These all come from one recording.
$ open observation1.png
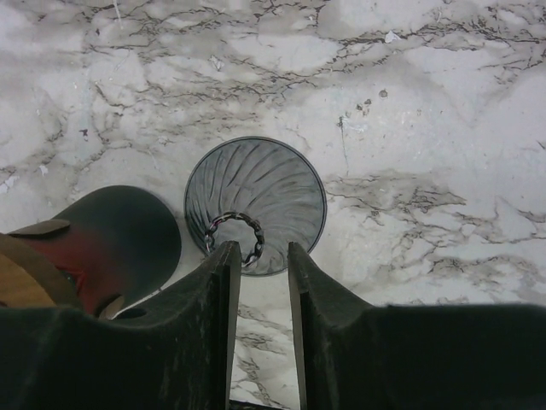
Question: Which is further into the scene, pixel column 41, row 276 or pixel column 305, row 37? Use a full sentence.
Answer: Measured from the camera, the farther of pixel column 41, row 276 and pixel column 305, row 37 is pixel column 305, row 37.

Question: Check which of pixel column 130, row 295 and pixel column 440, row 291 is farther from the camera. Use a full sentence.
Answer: Given pixel column 130, row 295 and pixel column 440, row 291, the farther one from the lens is pixel column 440, row 291.

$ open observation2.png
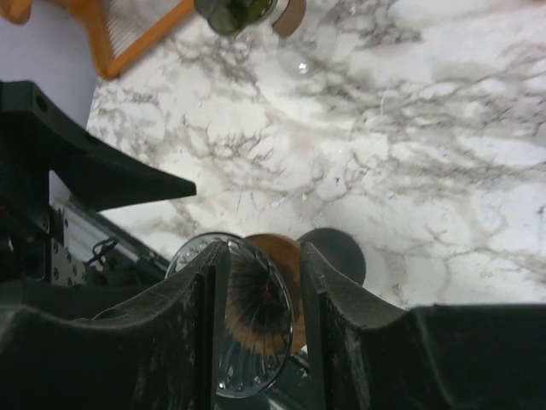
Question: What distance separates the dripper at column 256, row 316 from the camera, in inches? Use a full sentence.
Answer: The distance between the camera and the dripper at column 256, row 316 comes out to 10.0 inches.

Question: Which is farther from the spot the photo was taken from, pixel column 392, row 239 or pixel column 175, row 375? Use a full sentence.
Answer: Of the pair pixel column 392, row 239 and pixel column 175, row 375, the one farther out is pixel column 392, row 239.

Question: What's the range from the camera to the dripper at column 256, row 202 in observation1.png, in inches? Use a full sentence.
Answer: The scene depth at the dripper at column 256, row 202 in observation1.png is 10.1 inches.

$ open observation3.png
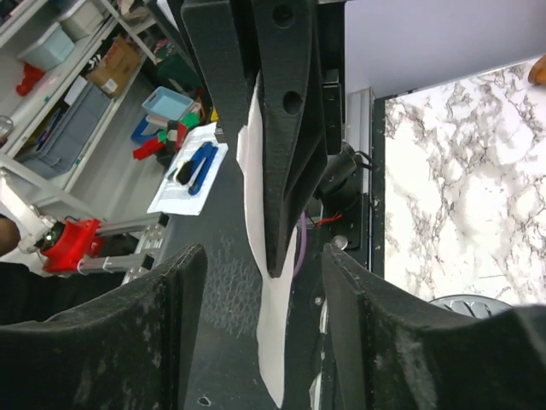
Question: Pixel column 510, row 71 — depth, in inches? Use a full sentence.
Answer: Pixel column 510, row 71 sits 23.0 inches from the camera.

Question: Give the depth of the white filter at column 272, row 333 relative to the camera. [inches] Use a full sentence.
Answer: From the lens, the white filter at column 272, row 333 is about 5.8 inches away.

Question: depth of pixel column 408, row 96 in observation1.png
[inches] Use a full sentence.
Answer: Measured from the camera, pixel column 408, row 96 in observation1.png is 9.3 inches away.

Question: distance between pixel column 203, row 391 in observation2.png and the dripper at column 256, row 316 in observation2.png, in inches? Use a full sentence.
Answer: The actual distance between pixel column 203, row 391 in observation2.png and the dripper at column 256, row 316 in observation2.png is close to 6.3 inches.

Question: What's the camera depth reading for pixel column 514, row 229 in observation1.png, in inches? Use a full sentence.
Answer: The camera is separated from pixel column 514, row 229 in observation1.png by 9.9 inches.

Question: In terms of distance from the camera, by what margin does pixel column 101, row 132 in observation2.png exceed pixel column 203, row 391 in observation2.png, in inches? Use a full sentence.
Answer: The difference in camera distance, pixel column 101, row 132 in observation2.png minus pixel column 203, row 391 in observation2.png, is 20.5 inches.

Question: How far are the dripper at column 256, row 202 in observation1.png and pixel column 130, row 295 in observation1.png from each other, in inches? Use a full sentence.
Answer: A string stretched from the dripper at column 256, row 202 in observation1.png to pixel column 130, row 295 in observation1.png would measure 4.3 inches.

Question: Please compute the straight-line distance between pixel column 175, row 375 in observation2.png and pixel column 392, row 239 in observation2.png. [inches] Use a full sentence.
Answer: Pixel column 175, row 375 in observation2.png and pixel column 392, row 239 in observation2.png are 12.8 inches apart.

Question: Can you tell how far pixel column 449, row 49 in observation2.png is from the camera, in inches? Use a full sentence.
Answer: In camera coordinates, pixel column 449, row 49 in observation2.png has a depth of 13.1 inches.

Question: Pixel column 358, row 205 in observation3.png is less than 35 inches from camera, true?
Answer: yep

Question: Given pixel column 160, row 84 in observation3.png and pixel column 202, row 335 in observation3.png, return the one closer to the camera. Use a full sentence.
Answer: Looking at pixel column 160, row 84 in observation3.png and pixel column 202, row 335 in observation3.png, what sits nearer the lens is pixel column 202, row 335 in observation3.png.

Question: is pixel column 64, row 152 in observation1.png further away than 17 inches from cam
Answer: nope

